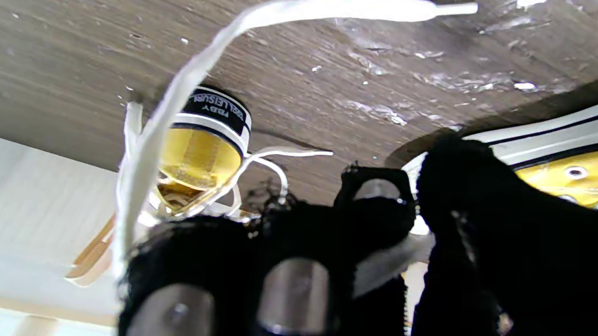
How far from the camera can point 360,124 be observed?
0.208 meters

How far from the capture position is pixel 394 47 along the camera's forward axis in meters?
0.152

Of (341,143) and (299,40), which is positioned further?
(341,143)

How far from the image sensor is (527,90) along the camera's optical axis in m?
0.160

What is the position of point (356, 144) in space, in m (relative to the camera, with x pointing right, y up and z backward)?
(0.039, 0.016, -0.229)

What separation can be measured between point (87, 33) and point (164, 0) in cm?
5.5

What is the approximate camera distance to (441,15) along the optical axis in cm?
13.2

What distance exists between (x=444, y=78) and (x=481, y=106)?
0.030m

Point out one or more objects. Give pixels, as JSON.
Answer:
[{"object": "white strand", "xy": [197, 67]}]

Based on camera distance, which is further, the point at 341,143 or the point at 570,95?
the point at 341,143

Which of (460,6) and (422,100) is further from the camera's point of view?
(422,100)

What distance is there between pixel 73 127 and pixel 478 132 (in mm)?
292

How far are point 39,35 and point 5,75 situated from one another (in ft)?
0.207

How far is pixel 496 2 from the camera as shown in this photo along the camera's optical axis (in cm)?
12.3

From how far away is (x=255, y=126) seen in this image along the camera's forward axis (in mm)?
228

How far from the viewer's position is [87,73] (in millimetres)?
208

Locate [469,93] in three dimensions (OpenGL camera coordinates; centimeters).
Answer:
(8.8, 3.8, -16.9)

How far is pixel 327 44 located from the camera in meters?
0.157
